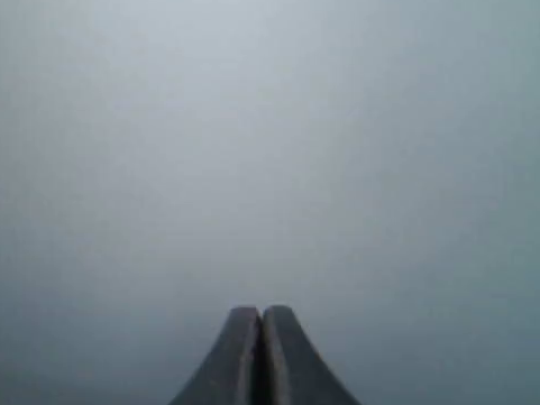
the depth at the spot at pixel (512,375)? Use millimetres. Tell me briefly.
Maybe 1059 millimetres.
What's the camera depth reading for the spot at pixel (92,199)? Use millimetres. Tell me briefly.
Around 917 millimetres.
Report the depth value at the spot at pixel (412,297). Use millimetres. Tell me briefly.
Approximately 1020 millimetres.
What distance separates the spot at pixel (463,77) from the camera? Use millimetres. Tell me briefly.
I'd say 992 millimetres.
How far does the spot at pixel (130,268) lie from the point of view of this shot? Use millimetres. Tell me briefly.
The spot at pixel (130,268) sits about 937 millimetres away.
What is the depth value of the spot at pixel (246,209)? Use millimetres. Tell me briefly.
About 959 millimetres from the camera.
